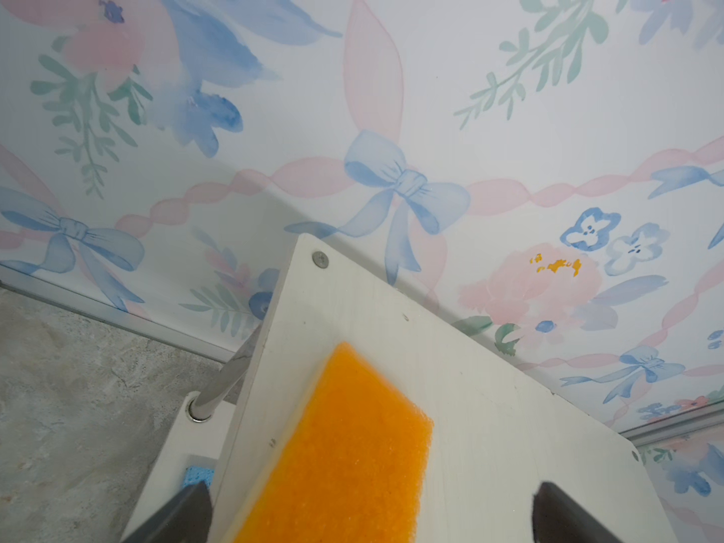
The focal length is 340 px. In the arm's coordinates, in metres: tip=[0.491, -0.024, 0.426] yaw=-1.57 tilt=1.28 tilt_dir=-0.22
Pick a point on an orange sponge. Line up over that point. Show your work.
Orange sponge: at (326, 535)
Where the gripper would land: (290, 534)
Offset right in the picture: about 0.015 m
Offset up in the picture: about 0.001 m
Picture right, in the arm's axes = (cos(yaw), sin(yaw)) = (cos(-1.57), sin(-1.57)) = (0.001, -1.000)
Picture up, in the arm's axes = (-sin(yaw), cos(yaw)) = (1.000, 0.001)
Move = offset right * picture right + offset up * picture up = 0.015 * (0.001, -1.000) + 0.001 * (1.000, 0.001) = (0.001, -0.015) m
Goal = tip + move = (0.491, -0.024) + (0.001, -0.015) = (0.492, -0.039) m
Length of the move = sqrt(0.001^2 + (-0.015)^2) = 0.015 m
Lined up to begin with (within 0.02 m)? 0.015 < 0.02, so yes
